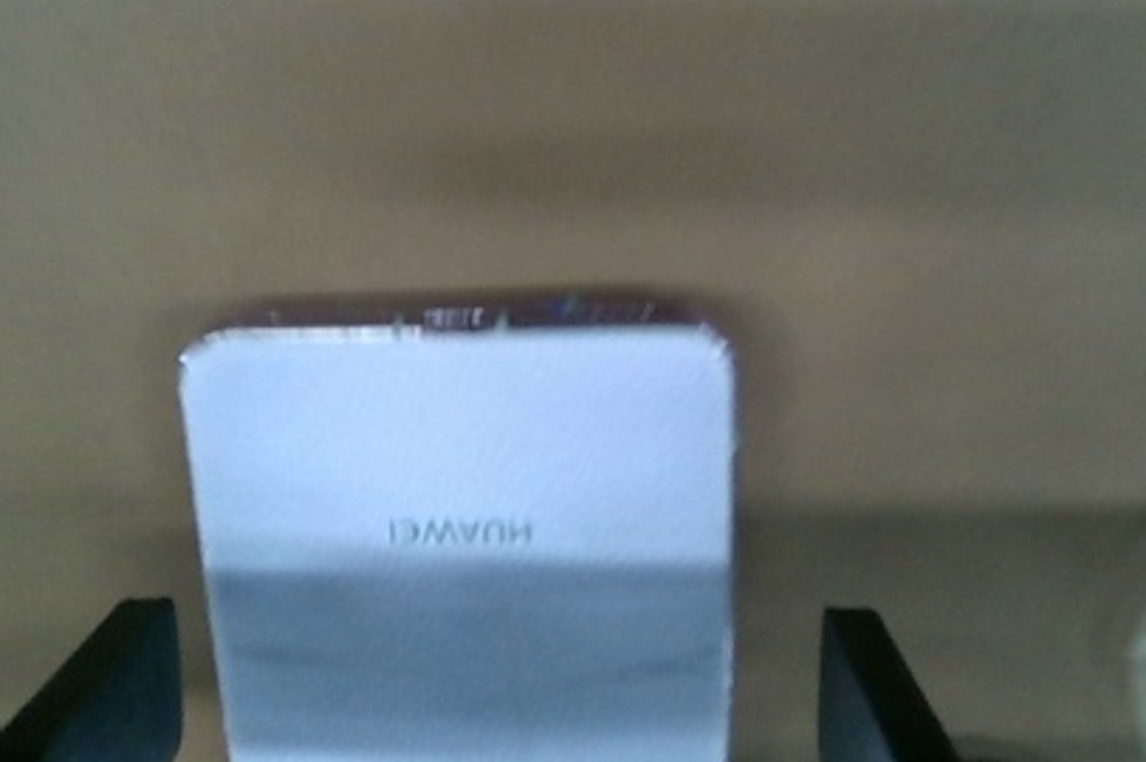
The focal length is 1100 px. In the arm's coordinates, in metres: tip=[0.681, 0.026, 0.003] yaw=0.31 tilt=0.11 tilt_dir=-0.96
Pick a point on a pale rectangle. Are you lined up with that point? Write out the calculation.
Pale rectangle: pixel (458, 585)
Going straight down, the gripper lands at: (511, 633)
Gap right in the image: about -0.007 m
Gap up in the image: about 0.015 m
Image right, in the arm's axes = (cos(yaw), sin(yaw)) = (cos(0.31), sin(0.31)) = (0.952, 0.305)
Image up, in the arm's axes = (-sin(yaw), cos(yaw)) = (-0.305, 0.952)
Move = gap right * image right + gap up * image up = -0.007 * (0.952, 0.305) + 0.015 * (-0.305, 0.952) = (-0.011, 0.012) m
New position = tip + move = (0.681, 0.026) + (-0.011, 0.012) = (0.670, 0.038) m
Length of the move = sqrt((-0.011)^2 + 0.012^2) = 0.016 m
Lined up (within 0.02 m)? 0.016 < 0.02, so yes
